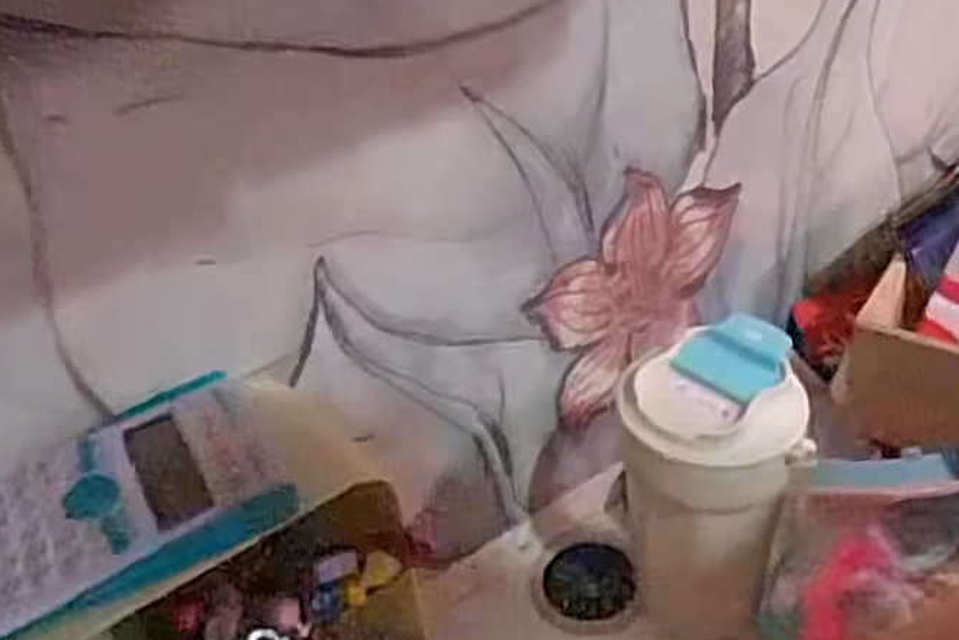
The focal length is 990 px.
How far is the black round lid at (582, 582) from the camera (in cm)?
56.5
